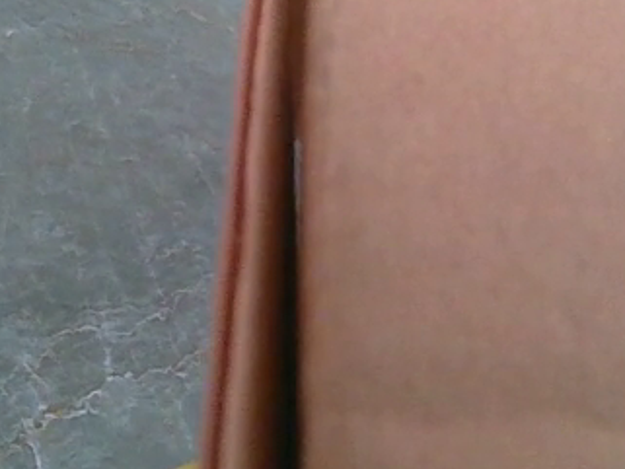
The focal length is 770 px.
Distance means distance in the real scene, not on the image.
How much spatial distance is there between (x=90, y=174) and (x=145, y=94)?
0.186ft

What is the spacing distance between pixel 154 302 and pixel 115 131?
6.4 centimetres

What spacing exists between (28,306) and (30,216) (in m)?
0.03

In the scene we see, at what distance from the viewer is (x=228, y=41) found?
0.37 metres

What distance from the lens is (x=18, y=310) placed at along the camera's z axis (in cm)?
20.4

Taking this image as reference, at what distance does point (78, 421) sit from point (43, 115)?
0.10 m

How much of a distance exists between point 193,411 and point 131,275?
0.154 feet

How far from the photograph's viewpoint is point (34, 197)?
225 mm

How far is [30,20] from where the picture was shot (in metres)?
0.26

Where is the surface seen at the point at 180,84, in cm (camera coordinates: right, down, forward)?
(-5.5, -6.3, 31.6)

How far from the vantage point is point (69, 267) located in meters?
0.23

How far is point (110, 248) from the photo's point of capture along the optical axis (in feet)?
0.80

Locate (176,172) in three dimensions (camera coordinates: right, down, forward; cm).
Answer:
(-5.1, -2.4, 28.8)

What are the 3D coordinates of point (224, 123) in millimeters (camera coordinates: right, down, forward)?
(-38, -49, 334)

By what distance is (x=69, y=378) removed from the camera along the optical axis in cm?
20.9

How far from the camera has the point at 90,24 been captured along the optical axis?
0.927 ft

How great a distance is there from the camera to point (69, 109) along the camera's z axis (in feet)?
0.83
